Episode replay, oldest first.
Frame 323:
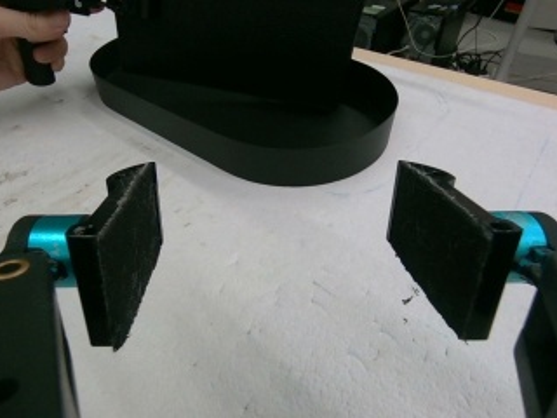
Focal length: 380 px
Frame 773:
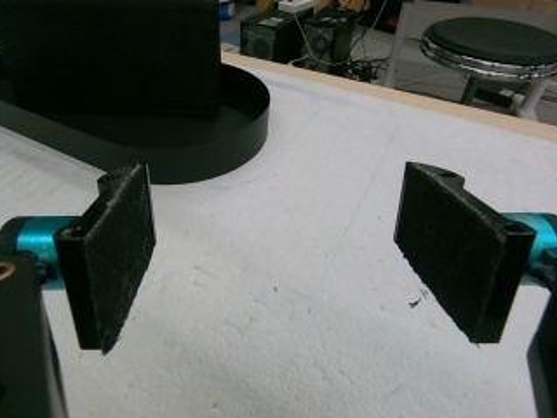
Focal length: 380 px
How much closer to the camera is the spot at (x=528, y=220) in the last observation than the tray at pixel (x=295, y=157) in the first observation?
14.7 centimeters.

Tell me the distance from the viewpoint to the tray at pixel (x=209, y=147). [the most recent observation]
25.0 centimeters.

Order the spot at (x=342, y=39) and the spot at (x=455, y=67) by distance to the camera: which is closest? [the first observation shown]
The spot at (x=342, y=39).

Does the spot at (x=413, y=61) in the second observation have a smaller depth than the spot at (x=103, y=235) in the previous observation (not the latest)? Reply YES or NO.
NO.

